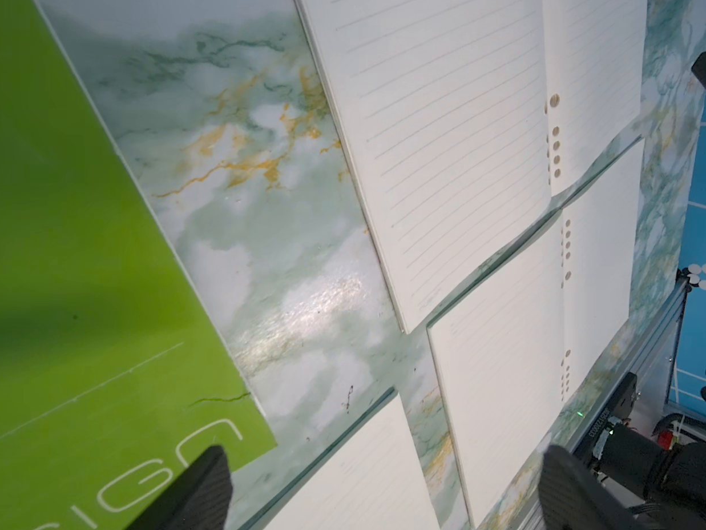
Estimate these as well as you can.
How far must you still advance to be level with the punched page seen at x=497, y=337, in metres? No need to be exact. Just the number.
0.15
How far left/right must the TCP travel to sit in line with the punched page seen at x=497, y=337, in metres? No need to be exact.
right 0.09
How far are the pincers' tips from the notebook seen at x=433, y=30, in metres? No need to be exact. Just the number.
0.16
I need to center on the green cover seen at x=25, y=375. Shift left or right?
left
